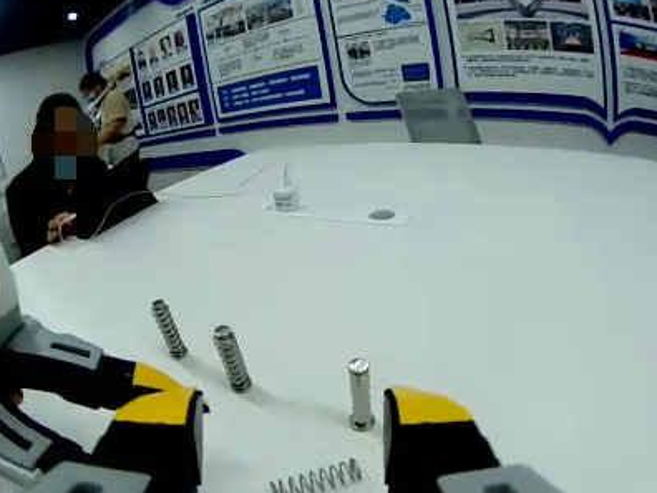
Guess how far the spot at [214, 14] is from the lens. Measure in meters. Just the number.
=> 2.329
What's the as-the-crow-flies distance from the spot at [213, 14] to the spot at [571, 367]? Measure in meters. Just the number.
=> 3.159
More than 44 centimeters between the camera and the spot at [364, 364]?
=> No.
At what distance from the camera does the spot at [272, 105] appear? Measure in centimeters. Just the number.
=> 254.5
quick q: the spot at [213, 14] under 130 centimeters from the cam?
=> No.
